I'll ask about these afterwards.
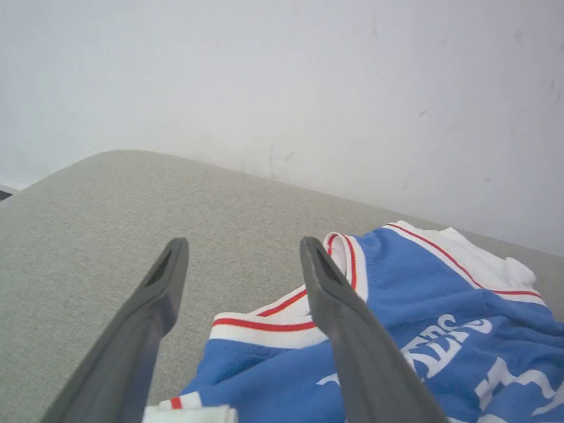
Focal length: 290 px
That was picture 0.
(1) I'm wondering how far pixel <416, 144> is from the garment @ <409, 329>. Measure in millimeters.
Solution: About 393 mm
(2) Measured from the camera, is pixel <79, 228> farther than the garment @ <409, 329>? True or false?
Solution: True
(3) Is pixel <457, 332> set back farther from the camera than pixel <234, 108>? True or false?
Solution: False
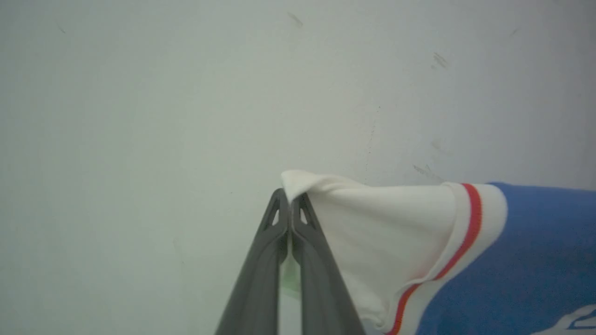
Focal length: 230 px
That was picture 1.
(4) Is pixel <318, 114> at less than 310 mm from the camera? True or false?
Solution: True
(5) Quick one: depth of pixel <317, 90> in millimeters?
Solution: About 230 mm
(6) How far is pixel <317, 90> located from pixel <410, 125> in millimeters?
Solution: About 93 mm
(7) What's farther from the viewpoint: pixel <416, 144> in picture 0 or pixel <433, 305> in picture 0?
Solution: Pixel <416, 144> in picture 0
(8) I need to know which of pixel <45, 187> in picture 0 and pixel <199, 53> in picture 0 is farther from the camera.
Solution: Pixel <199, 53> in picture 0
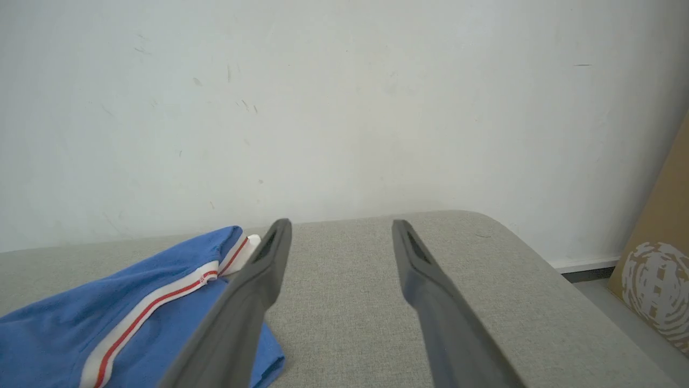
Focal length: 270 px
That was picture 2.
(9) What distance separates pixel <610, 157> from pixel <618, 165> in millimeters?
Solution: About 39 mm
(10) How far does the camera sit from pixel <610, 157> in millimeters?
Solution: About 583 mm
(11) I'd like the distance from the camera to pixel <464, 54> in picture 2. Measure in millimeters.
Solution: About 483 mm
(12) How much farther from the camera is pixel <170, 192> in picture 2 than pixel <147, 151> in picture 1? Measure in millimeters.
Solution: 323 mm
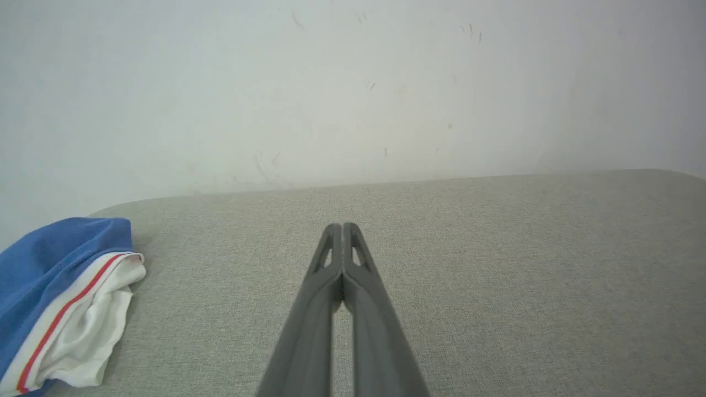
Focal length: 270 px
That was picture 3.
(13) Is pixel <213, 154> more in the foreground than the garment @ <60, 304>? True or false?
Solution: False
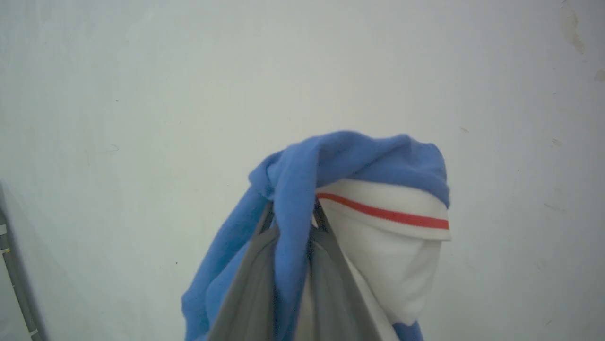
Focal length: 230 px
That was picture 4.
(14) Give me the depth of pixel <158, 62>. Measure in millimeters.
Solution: About 465 mm
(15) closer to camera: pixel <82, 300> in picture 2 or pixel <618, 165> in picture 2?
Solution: Pixel <82, 300> in picture 2
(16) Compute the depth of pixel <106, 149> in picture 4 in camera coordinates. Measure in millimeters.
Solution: About 492 mm
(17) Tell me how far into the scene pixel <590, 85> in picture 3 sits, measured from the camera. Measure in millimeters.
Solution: About 496 mm
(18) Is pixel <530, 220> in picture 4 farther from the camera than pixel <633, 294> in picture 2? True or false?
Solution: False
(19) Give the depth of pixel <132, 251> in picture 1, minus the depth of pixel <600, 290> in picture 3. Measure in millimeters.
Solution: 66 mm
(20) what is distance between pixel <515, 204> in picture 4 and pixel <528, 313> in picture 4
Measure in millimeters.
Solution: About 176 mm
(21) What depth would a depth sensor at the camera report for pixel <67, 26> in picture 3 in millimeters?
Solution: About 407 mm
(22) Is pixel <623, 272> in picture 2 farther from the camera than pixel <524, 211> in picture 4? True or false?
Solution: True
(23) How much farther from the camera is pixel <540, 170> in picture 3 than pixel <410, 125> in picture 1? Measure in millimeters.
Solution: 400 mm
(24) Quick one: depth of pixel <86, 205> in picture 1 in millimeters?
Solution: About 279 mm
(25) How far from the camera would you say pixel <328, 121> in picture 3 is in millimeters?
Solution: About 519 mm
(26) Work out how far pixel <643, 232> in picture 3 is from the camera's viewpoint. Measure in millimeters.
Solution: About 298 mm
